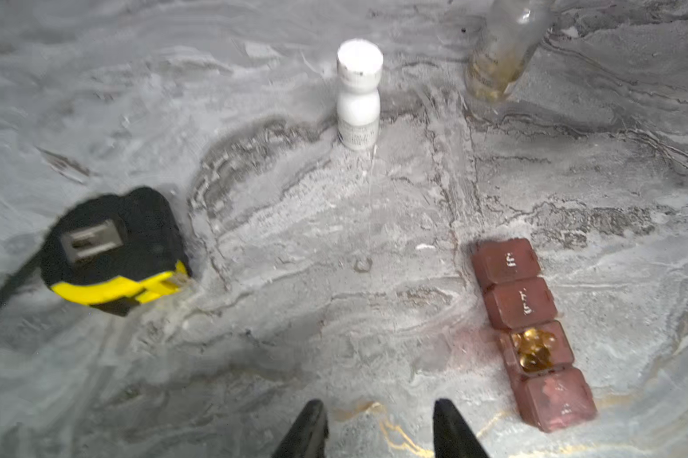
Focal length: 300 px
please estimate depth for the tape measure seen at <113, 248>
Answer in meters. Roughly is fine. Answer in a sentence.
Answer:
The distance from the camera to the tape measure seen at <113, 248> is 0.18 meters.
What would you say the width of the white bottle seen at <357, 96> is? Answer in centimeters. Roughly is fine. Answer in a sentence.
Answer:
The true width of the white bottle seen at <357, 96> is 3 centimeters.
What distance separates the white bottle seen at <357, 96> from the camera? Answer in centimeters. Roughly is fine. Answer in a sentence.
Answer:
In camera coordinates, the white bottle seen at <357, 96> has a depth of 21 centimeters.
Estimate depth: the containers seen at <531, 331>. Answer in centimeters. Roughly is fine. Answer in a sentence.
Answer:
From the viewpoint of this photo, the containers seen at <531, 331> is 20 centimeters away.
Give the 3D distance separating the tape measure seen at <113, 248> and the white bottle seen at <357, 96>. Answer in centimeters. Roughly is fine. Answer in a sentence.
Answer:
The white bottle seen at <357, 96> lies at a distance from the tape measure seen at <113, 248> of about 18 centimeters.
